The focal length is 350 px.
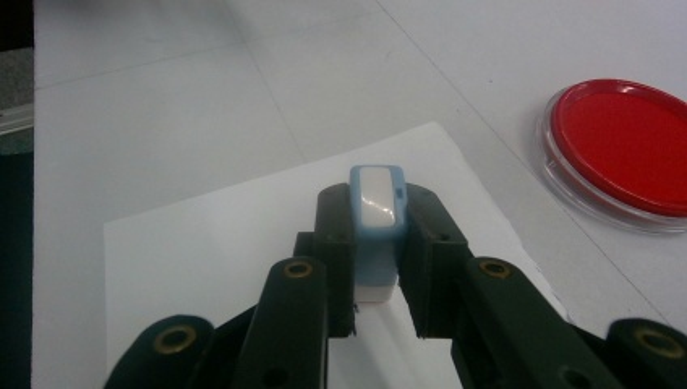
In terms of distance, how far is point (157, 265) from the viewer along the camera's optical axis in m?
0.129

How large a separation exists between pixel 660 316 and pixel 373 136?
0.129m

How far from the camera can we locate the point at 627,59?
0.207 metres

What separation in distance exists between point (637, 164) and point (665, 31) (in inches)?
5.62

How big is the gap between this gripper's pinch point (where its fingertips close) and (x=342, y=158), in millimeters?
54

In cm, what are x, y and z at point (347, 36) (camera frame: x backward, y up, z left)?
(-20.9, 9.5, -0.3)

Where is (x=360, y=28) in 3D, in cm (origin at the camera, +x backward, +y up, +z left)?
(-21.4, 10.2, -1.1)

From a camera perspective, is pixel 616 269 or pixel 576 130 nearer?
pixel 616 269

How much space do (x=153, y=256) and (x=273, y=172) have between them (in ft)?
0.187

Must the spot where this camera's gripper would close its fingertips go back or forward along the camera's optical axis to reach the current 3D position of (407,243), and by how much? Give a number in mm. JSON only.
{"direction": "back", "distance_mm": 24}

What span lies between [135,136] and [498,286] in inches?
6.45

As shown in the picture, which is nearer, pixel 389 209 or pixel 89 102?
pixel 389 209

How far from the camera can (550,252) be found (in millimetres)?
138

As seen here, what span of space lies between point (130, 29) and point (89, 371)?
0.603ft

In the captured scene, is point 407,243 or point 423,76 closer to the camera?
point 407,243

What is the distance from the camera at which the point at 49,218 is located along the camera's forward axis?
13.9 cm

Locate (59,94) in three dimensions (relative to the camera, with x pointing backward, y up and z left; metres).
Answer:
(-0.174, 0.050, 0.141)

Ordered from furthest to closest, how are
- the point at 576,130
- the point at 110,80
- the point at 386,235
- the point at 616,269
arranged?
the point at 110,80, the point at 576,130, the point at 616,269, the point at 386,235

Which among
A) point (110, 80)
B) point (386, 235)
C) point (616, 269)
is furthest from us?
point (110, 80)

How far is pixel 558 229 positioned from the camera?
0.471 ft

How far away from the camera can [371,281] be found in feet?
0.323

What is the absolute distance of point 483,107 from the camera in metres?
0.181

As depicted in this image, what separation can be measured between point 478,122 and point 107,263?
6.81 inches

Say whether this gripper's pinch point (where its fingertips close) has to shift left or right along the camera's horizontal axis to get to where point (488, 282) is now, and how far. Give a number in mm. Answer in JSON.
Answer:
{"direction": "right", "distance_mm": 19}

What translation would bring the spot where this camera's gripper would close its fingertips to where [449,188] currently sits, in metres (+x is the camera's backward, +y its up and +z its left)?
(-0.040, 0.011, -0.037)

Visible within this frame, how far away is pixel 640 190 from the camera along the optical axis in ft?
0.458

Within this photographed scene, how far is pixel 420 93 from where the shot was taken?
18.5 centimetres
